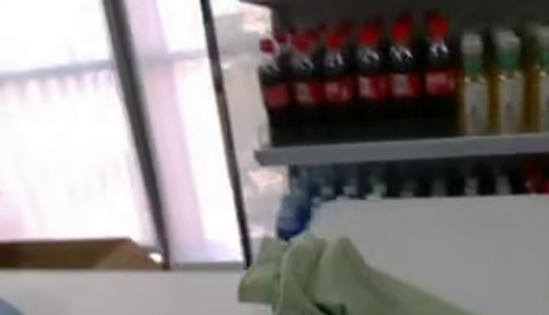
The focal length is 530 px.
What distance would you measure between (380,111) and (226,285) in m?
0.740

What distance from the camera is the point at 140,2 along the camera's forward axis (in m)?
1.910

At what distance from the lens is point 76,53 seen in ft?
6.723

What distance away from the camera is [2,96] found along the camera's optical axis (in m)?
2.184

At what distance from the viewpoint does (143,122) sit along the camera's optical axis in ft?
6.599

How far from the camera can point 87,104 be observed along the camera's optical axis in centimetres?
209.5

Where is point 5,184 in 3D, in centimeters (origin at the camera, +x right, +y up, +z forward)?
(-113.0, -12.0, 230.1)

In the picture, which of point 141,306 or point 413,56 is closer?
point 141,306

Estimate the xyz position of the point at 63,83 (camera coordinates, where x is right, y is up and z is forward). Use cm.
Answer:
(-79.8, 27.4, 209.9)

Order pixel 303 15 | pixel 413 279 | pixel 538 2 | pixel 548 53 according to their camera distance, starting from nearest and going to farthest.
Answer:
pixel 413 279, pixel 548 53, pixel 538 2, pixel 303 15

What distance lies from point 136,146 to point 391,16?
3.626 ft

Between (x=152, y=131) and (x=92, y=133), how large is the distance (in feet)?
0.884

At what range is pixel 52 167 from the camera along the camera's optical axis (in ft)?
7.269

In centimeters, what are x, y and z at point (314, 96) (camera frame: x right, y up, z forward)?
(8.9, 12.9, 115.8)

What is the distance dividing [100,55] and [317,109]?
115.4 centimetres

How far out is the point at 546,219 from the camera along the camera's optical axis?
1.697ft

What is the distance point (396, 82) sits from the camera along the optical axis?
3.622ft

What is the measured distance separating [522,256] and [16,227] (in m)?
2.323

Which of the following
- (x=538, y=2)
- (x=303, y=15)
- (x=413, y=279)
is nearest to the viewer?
(x=413, y=279)

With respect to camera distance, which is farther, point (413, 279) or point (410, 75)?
point (410, 75)

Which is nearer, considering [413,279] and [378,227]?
[413,279]

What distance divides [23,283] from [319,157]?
2.415 feet

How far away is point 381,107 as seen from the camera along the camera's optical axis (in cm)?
113.3
